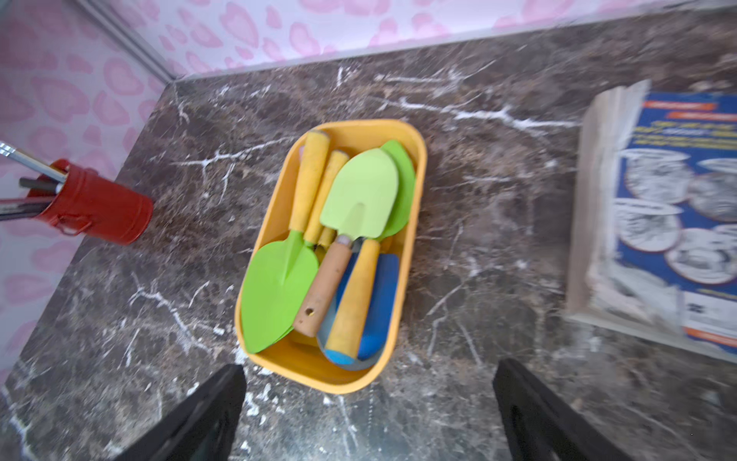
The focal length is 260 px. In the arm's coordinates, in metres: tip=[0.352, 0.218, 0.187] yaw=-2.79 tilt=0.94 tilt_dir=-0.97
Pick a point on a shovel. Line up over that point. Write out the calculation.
Shovel: pixel (362, 196)
Spot straight below the gripper: (426, 367)
Offset right in the picture ≈ -0.046 m
Offset up in the picture ≈ 0.152 m
Picture right, in the arm's axes = (cos(yaw), sin(yaw)) = (cos(-2.79), sin(-2.79)) = (-0.939, -0.344)
Picture up, in the arm's axes = (-sin(yaw), cos(yaw)) = (0.344, -0.939)
Move = offset right × picture right + offset up × picture up = -0.046 × (-0.939, -0.344) + 0.152 × (0.344, -0.939) = (0.095, -0.127) m
New position = tip + move = (0.352, 0.218) + (0.095, -0.127) = (0.447, 0.091) m
Distance to move = √(0.095² + (-0.127)²) = 0.159 m
Lined up already (within 0.02 m)? 0.159 ≥ 0.02, so no
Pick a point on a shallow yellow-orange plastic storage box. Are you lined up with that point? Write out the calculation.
Shallow yellow-orange plastic storage box: pixel (295, 359)
Spot straight below the gripper: (426, 367)
Offset right in the picture ≈ -0.117 m
Offset up in the picture ≈ 0.006 m
Picture right, in the arm's axes = (cos(yaw), sin(yaw)) = (cos(-2.79), sin(-2.79)) = (-0.939, -0.344)
Picture up, in the arm's axes = (-sin(yaw), cos(yaw)) = (0.344, -0.939)
Move = offset right × picture right + offset up × picture up = -0.117 × (-0.939, -0.344) + 0.006 × (0.344, -0.939) = (0.112, 0.035) m
New position = tip + move = (0.352, 0.218) + (0.112, 0.035) = (0.464, 0.253) m
Distance to move = √(0.112² + 0.035²) = 0.117 m
Lined up (within 0.02 m)? 0.117 ≥ 0.02, so no
